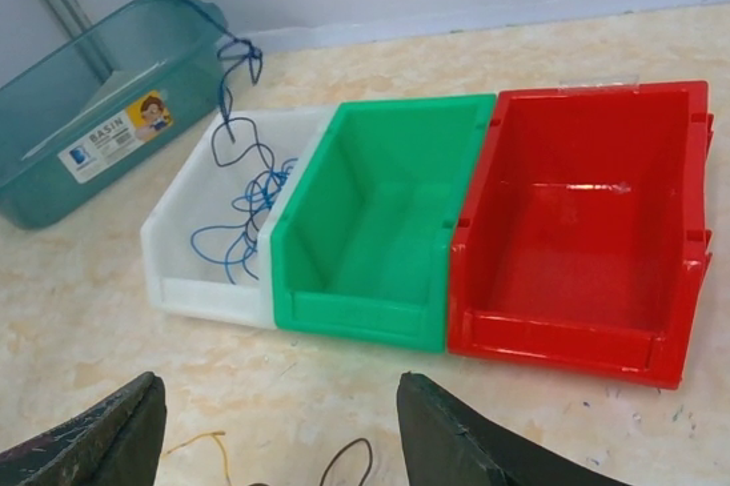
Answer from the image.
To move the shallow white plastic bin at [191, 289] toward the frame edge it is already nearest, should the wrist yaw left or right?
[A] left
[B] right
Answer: [B] right
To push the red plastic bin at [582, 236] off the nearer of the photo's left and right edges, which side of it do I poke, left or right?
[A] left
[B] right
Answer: [A] left
